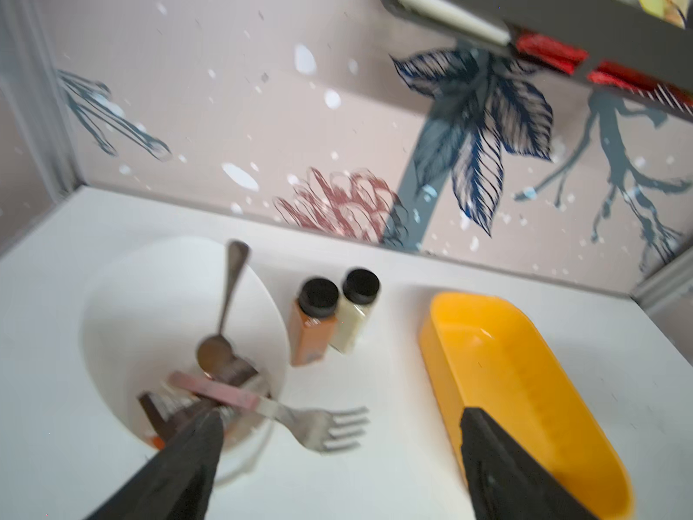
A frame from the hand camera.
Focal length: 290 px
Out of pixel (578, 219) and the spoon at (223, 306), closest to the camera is the spoon at (223, 306).
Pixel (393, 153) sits 0.50 m from the camera.
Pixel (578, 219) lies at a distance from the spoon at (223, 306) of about 0.68 m.
